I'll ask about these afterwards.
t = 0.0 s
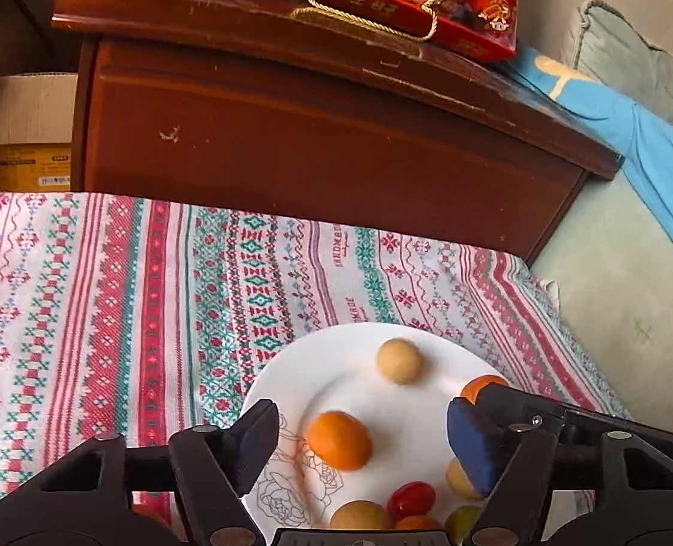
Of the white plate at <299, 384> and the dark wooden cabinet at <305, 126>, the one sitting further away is the dark wooden cabinet.
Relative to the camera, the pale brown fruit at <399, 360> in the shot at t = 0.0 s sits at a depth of 26.8cm.
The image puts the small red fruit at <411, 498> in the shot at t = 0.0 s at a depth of 19.2cm.
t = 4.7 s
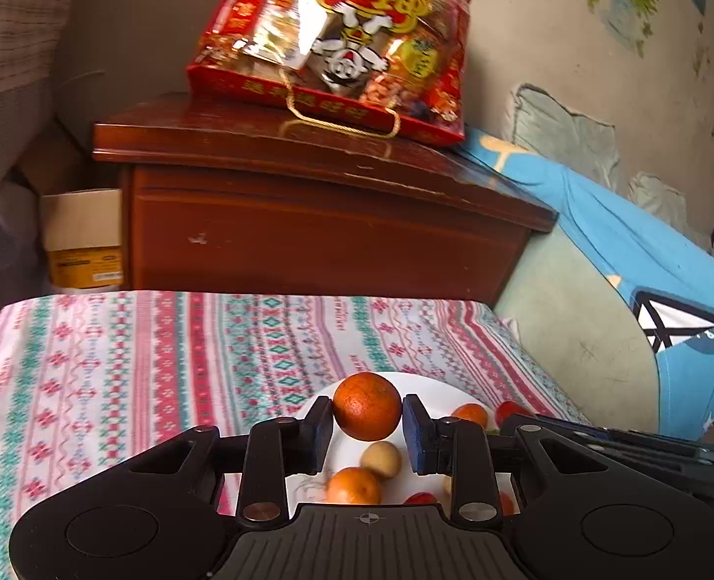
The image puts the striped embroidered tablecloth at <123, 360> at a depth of 24.6cm.
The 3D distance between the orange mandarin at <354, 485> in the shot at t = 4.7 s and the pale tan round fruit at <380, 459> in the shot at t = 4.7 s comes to 3.1cm.
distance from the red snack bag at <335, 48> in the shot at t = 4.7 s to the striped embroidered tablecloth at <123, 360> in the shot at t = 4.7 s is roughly 42.4cm
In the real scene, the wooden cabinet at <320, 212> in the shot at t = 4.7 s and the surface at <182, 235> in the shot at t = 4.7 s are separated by 12.4cm, point to point.
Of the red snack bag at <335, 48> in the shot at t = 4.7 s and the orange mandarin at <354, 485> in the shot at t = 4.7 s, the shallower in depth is the orange mandarin.
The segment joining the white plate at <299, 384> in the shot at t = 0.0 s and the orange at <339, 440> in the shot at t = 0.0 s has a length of 4.4cm.
